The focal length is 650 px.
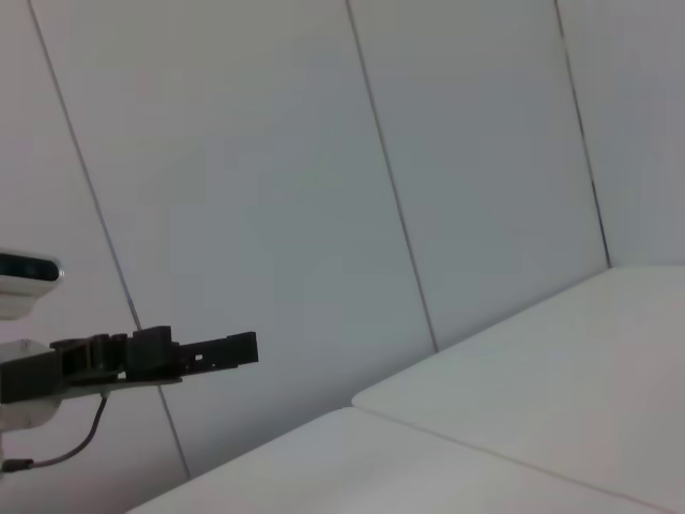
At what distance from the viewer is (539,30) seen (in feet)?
3.424

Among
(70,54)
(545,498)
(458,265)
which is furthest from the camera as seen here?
(458,265)

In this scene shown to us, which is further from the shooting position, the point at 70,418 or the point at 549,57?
the point at 549,57

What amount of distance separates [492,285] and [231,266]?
0.426m

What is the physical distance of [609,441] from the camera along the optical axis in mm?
586

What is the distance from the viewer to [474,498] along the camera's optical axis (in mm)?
557

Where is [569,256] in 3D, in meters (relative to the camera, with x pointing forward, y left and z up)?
(1.102, -0.374, 0.005)

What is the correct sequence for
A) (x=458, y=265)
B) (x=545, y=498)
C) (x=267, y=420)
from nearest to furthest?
(x=545, y=498), (x=267, y=420), (x=458, y=265)

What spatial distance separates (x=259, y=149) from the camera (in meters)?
0.852

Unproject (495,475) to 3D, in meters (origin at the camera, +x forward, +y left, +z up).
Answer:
(0.583, -0.131, -0.193)

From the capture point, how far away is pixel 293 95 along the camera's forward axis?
0.867 meters

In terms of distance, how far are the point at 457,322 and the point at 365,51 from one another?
1.398 ft

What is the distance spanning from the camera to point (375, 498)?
23.77 inches

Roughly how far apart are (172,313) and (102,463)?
19.6 centimetres

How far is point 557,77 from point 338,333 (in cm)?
55.4

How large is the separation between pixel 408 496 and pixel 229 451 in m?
0.344

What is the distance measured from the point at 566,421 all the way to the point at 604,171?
22.77 inches

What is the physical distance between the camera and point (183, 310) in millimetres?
824

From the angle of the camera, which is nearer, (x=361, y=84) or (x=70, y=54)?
(x=70, y=54)

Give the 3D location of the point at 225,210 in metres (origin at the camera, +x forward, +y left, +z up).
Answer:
(0.838, 0.160, 0.063)

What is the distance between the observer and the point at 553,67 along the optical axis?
1.060 m

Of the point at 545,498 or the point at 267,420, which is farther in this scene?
the point at 267,420

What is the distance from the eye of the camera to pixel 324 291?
90.6 centimetres
